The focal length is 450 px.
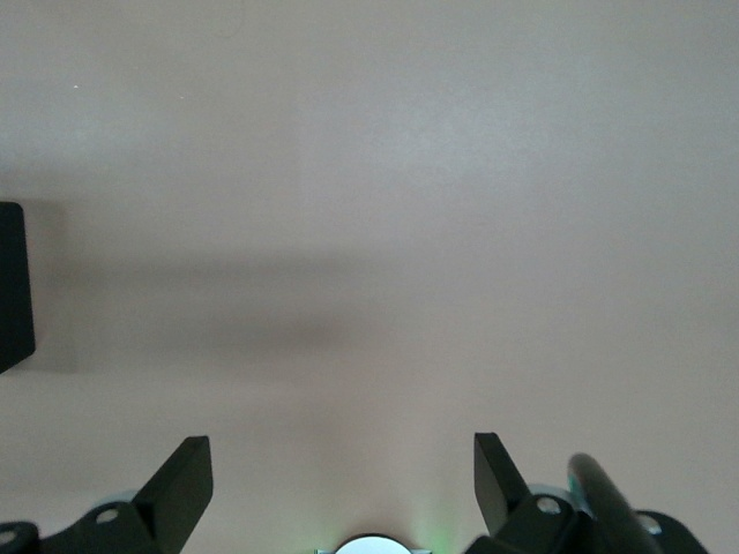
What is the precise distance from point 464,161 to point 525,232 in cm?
12.7

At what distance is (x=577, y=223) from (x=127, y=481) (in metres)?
0.772

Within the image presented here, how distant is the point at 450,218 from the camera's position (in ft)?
1.967

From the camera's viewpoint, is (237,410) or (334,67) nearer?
(334,67)

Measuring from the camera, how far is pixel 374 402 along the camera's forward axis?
65.5 cm

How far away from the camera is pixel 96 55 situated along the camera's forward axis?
56.8 cm

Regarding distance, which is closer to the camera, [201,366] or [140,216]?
[140,216]

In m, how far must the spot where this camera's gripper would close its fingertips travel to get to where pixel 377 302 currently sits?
0.462

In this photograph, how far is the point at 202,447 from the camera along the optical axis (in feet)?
0.490

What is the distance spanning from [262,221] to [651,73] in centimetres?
53.4

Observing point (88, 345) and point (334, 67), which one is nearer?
point (334, 67)

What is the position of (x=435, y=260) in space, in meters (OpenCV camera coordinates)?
(0.086, -0.025, 0.611)

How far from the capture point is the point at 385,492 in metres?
0.685

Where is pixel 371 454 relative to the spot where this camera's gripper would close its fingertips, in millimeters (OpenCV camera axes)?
(9, 205, 508)

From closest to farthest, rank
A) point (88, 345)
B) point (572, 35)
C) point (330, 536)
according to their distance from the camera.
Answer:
point (572, 35) < point (88, 345) < point (330, 536)

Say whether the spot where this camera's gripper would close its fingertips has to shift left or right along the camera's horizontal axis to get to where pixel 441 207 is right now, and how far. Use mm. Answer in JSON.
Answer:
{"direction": "right", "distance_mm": 103}

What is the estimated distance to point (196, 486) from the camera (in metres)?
0.139

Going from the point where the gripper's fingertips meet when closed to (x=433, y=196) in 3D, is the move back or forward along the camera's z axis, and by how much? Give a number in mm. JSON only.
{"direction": "forward", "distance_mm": 430}

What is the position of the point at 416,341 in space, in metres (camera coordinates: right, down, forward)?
(0.062, 0.088, 0.635)

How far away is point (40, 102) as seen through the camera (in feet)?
1.903

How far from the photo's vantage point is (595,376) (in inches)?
25.16

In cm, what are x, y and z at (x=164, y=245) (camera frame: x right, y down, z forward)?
(-28.7, -4.6, 61.5)

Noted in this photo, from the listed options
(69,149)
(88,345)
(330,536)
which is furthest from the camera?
(330,536)

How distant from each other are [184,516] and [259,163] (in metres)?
0.520

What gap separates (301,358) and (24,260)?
405 millimetres

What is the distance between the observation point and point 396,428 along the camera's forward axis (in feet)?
2.174

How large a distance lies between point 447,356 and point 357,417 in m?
0.162
